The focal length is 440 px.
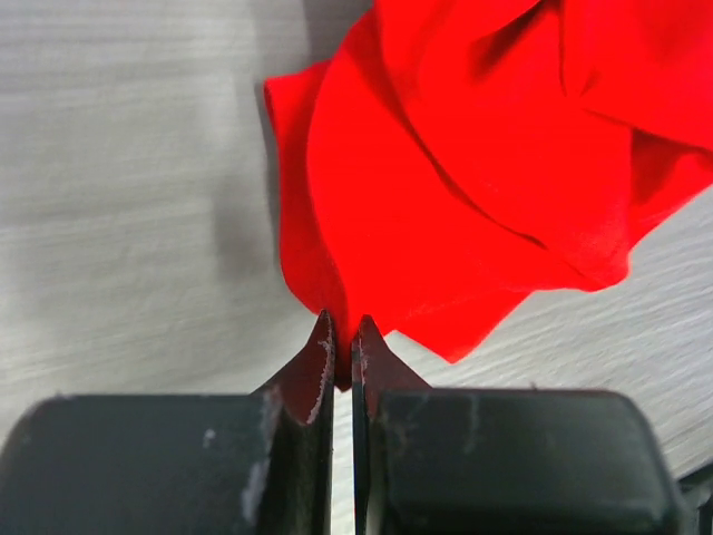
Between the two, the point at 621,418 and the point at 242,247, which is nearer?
the point at 621,418

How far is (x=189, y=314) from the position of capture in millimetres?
156

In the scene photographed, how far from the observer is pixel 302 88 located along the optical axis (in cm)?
15.2

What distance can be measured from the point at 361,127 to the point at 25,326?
0.125 m

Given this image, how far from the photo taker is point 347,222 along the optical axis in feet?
0.481

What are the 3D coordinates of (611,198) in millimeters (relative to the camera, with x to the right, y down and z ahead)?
(101, -28, 172)

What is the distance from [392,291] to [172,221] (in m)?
0.080

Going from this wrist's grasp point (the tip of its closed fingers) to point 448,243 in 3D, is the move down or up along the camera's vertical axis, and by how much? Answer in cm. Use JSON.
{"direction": "up", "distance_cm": 2.8}

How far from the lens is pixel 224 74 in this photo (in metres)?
0.149

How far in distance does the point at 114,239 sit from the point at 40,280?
0.081 feet

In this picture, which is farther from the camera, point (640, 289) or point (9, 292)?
point (640, 289)

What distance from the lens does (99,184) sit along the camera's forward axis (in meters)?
0.139

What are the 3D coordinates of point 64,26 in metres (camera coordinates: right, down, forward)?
(-0.088, -0.073, 0.130)

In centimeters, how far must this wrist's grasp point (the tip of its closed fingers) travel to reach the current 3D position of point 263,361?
4.3

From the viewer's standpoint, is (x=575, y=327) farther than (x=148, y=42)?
Yes

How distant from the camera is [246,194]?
15.8 centimetres

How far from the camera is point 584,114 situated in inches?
6.42

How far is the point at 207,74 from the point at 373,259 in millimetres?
84

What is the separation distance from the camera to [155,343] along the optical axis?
15.3 centimetres

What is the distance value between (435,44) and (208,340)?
12.7 centimetres

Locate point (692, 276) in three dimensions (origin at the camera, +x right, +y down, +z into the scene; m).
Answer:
(0.214, 0.004, 0.276)

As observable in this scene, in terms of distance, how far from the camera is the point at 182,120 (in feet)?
0.480

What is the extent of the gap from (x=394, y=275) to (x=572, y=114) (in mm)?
90

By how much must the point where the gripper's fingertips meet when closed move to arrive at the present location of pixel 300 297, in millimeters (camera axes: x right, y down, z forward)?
(-18, -8, 11)

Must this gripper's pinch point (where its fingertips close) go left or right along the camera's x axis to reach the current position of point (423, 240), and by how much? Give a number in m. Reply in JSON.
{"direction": "right", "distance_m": 0.027}

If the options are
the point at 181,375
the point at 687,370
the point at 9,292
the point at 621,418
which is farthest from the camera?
the point at 687,370

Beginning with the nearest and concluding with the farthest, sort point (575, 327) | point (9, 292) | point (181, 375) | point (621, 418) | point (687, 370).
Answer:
1. point (621, 418)
2. point (9, 292)
3. point (181, 375)
4. point (575, 327)
5. point (687, 370)
